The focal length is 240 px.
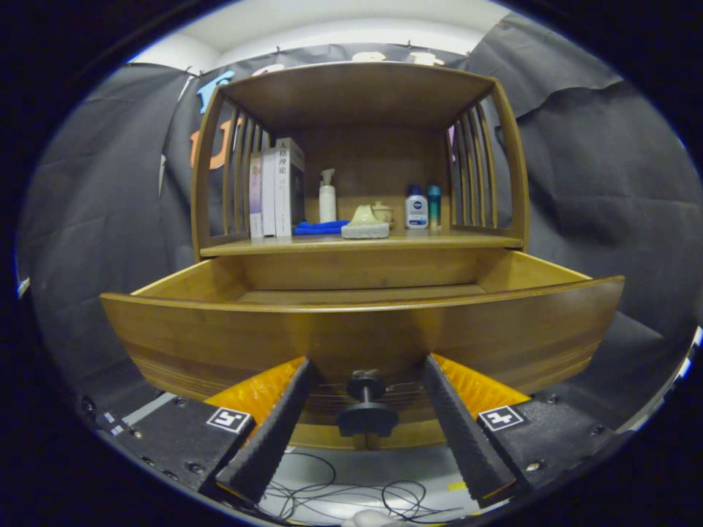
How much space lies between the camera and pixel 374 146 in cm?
60.3

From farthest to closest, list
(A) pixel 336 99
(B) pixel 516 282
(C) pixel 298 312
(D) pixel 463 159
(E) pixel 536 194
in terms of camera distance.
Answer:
1. (E) pixel 536 194
2. (D) pixel 463 159
3. (A) pixel 336 99
4. (B) pixel 516 282
5. (C) pixel 298 312

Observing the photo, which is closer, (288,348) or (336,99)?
(288,348)

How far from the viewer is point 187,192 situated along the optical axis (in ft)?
2.88

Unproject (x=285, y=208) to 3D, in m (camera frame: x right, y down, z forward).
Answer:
(-0.150, -0.142, 0.502)

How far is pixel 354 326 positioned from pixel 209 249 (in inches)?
12.56

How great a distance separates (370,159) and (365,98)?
8.91 inches

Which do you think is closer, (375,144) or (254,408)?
(254,408)

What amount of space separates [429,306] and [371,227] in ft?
0.76

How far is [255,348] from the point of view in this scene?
0.14 m

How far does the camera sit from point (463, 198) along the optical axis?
525mm

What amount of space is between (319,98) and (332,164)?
0.799 ft

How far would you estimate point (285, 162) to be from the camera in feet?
1.56

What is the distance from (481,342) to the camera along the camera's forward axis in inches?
5.27

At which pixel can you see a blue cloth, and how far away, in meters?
(321, 228), 0.518 meters

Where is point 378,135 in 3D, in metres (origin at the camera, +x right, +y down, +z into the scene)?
(0.071, -0.432, 0.594)

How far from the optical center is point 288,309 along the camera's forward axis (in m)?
0.13

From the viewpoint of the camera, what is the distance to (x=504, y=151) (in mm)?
786
